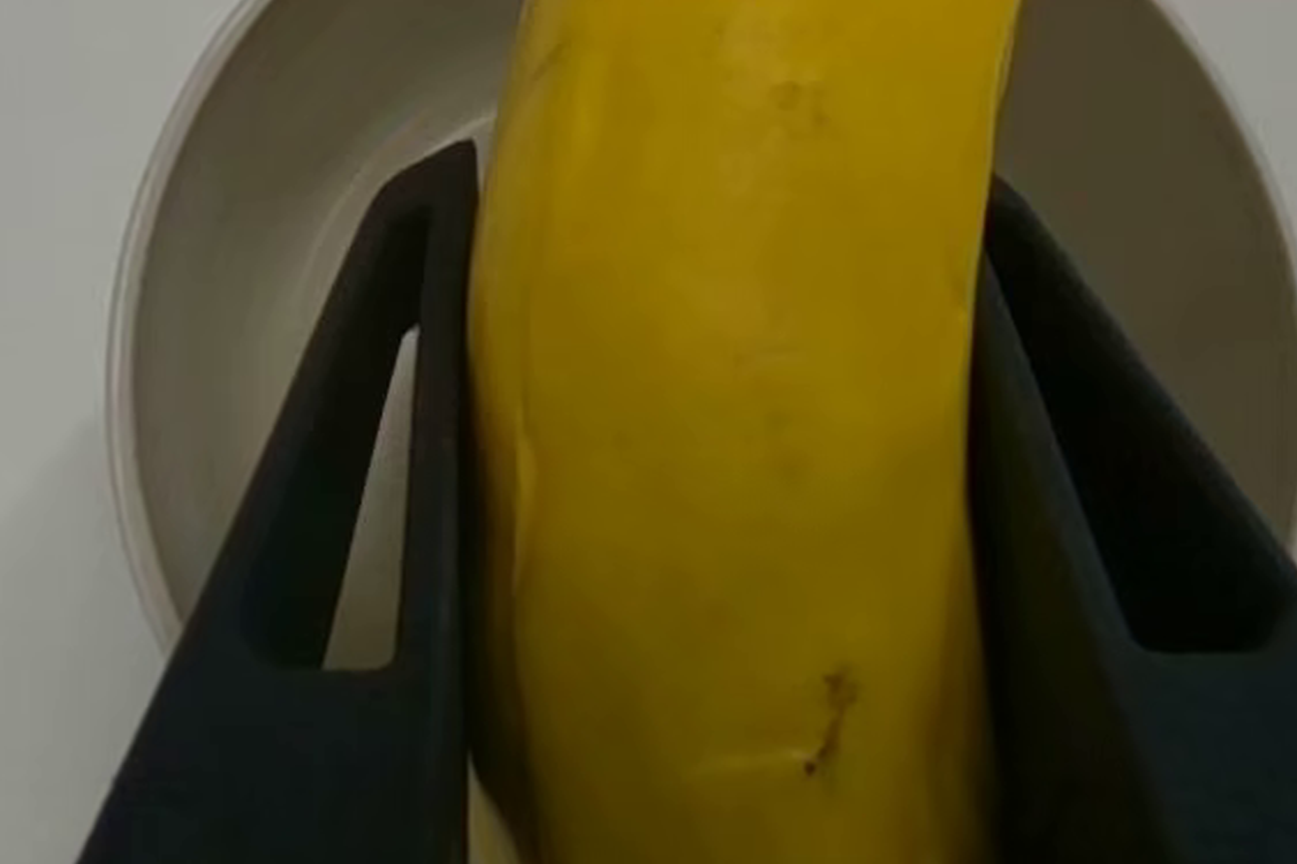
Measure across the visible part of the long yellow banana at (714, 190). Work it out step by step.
True span ≈ 2.9 cm
Edges: (492, 162), (979, 225)
Span in the image = sqrt((979 - 492)^2 + (225 - 162)^2) = 491 px
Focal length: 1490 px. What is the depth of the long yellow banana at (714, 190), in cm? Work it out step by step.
Distance from the camera = focal length * true span / span in the image = 1490 * 2.9 / 491 = 8.8 cm
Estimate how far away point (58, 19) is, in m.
0.197
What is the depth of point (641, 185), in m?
0.082
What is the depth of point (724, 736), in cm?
8.0
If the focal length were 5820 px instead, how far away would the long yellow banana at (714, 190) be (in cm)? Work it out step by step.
Distance from the camera = focal length * true span / span in the image = 5820 * 2.9 / 491 = 34.4 cm
